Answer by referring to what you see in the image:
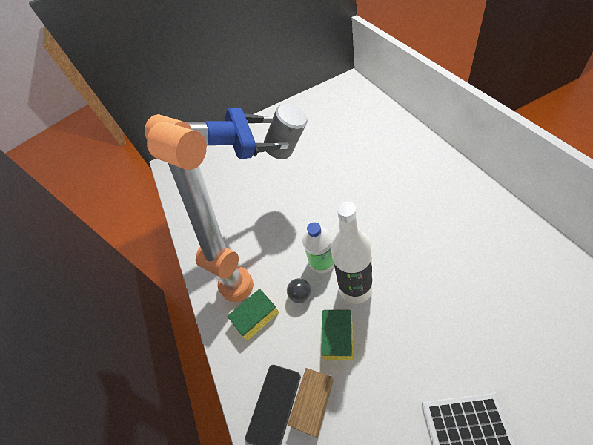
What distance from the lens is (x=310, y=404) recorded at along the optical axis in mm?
647

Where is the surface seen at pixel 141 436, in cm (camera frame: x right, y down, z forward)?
(-44.6, 61.4, 99.2)

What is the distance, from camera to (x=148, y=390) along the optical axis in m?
1.155

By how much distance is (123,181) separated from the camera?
235.3 cm

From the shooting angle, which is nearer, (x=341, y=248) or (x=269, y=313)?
(x=341, y=248)

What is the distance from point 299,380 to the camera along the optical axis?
0.699 m

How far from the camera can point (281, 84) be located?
4.049ft

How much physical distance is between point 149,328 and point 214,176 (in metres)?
0.721

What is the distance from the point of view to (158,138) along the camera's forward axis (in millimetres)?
533

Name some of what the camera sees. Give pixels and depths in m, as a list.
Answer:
- bottle [352,256]: 0.622 m
- phone [273,406]: 0.678 m
- sponge [253,314]: 0.766 m
- ball [299,291]: 0.763 m

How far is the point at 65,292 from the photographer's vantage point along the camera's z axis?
979 millimetres

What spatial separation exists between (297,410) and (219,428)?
896 millimetres

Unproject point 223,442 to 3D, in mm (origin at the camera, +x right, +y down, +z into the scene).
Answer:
(-279, 841, 1324)

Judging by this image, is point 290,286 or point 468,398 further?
point 290,286

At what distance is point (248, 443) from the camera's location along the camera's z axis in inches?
25.66

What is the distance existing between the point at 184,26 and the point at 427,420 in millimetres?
1119

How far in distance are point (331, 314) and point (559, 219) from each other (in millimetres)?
554
